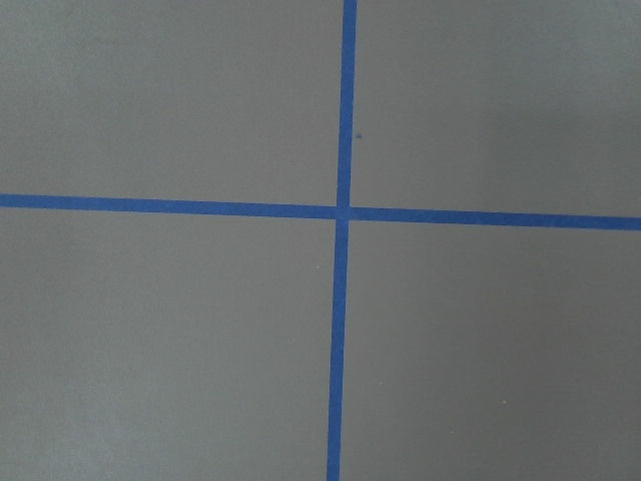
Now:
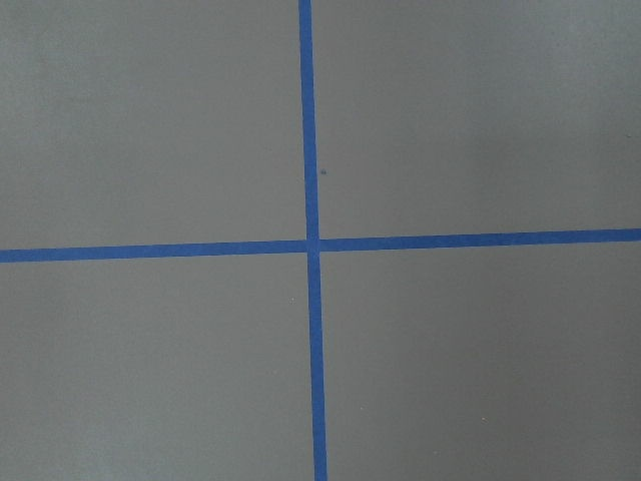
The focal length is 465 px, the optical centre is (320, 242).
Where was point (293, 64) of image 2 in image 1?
[335, 18]
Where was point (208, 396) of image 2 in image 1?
[224, 359]
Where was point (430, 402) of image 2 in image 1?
[450, 381]
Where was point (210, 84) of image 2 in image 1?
[246, 33]
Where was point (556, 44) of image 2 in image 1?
[617, 16]
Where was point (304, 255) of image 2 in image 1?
[333, 222]
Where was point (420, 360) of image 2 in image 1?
[443, 338]
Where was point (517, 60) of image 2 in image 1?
[574, 31]
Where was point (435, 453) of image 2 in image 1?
[450, 432]
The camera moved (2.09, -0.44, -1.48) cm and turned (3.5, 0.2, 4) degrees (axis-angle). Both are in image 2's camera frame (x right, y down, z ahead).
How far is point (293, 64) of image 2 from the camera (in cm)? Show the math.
Same point in image 1: (335, 18)
Lens distortion: small
Without the rotation = (335, 18) rotated by (-3.5, -0.2, -4) degrees = (319, 52)
Disparity in x = 319 - 293 = 26 px
Pixels from centre = 319 - 320 = -1 px
Depth = (focal length × move right - pixels from centre × move ahead) / disparity = (465 × 2.09 - (-1) × (-1.48)) / 26 = (971.85 - 1.48) / 26 = 970.37 / 26 = 37.3 cm
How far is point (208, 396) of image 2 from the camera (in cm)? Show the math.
Same point in image 1: (224, 359)
Lens distortion: small
Without the rotation = (224, 359) rotated by (-3.5, -0.2, -4) degrees = (230, 396)
Disparity in x = 230 - 208 = 22 px
Pixels from centre = 230 - 320 = -90 px
Depth = (focal length × move right - pixels from centre × move ahead) / disparity = (465 × 2.09 - (-90) × (-1.48)) / 22 = (971.85 - 133.2) / 22 = 838.65 / 22 = 38.1 cm
